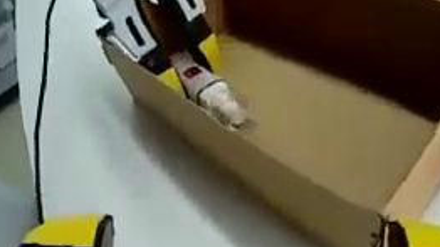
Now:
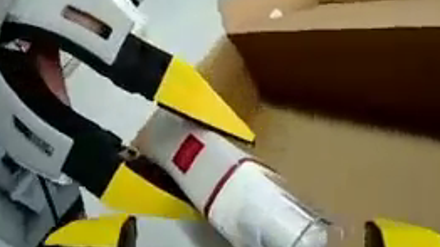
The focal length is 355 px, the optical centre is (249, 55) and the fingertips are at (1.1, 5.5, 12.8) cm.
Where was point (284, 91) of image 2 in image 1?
[250, 25]
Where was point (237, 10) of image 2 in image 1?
out of view
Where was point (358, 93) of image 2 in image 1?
[322, 40]
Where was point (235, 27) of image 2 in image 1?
out of view
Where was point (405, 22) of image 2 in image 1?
out of view
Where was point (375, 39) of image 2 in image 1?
out of view
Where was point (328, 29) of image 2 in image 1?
out of view
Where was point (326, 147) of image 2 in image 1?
[281, 80]
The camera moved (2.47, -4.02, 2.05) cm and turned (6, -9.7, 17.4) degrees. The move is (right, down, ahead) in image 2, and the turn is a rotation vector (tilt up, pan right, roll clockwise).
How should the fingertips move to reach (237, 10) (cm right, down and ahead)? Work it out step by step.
In image 1: out of view, so can't triangulate
Depth by eye ≈ 37.5 cm
Right of the camera = (x − centre x) × depth ÷ focal length = (237 − 249) × 37.5 ÷ 355 = -1.3 cm
Down from the camera = (y − centre y) × depth ÷ focal length = (10 − 55) × 37.5 ÷ 355 = -4.8 cm
From the fingertips = (right, down, depth) − fingertips = (-1.3, -4.8, 37.5) − (1.1, 5.5, 12.8) = (-2.4, -10.3, 24.7) cm
Between the fingers? no
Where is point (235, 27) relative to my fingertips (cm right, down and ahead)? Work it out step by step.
In image 1: out of view, so can't triangulate
Depth by eye ≈ 37.0 cm
Right of the camera = (x − centre x) × depth ÷ focal length = (235 − 249) × 37.0 ÷ 355 = -1.5 cm
Down from the camera = (y − centre y) × depth ÷ focal length = (27 − 55) × 37.0 ÷ 355 = -2.9 cm
From the fingertips = (right, down, depth) − fingertips = (-1.5, -2.9, 37.0) − (1.1, 5.5, 12.8) = (-2.6, -8.4, 24.2) cm
Between the fingers? no
